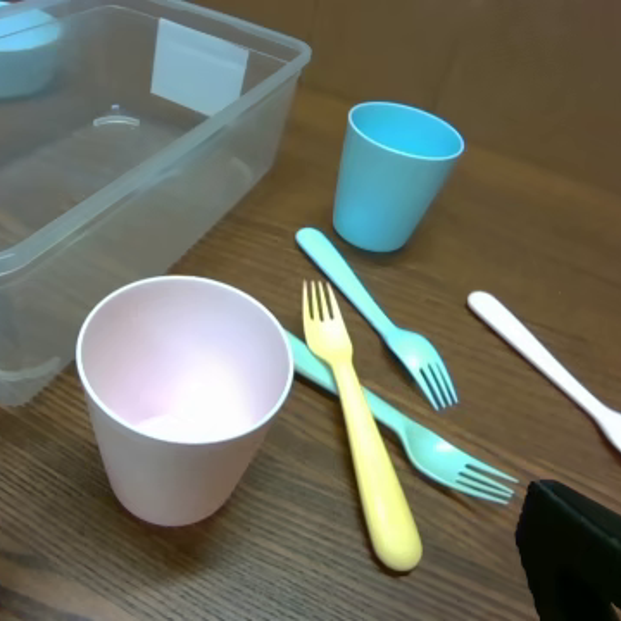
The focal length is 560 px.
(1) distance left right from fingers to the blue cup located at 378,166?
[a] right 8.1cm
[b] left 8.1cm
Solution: [a]
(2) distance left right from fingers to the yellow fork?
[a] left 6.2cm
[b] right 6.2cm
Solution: [b]
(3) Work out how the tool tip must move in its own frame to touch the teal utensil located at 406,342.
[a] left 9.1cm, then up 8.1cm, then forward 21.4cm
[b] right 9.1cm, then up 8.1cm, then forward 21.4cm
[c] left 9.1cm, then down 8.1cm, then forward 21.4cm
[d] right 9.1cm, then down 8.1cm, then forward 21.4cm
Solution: [d]
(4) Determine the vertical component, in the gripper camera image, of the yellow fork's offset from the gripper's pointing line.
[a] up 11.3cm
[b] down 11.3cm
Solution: [b]
